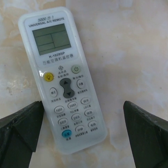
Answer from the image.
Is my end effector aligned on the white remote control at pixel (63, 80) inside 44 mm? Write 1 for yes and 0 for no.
1
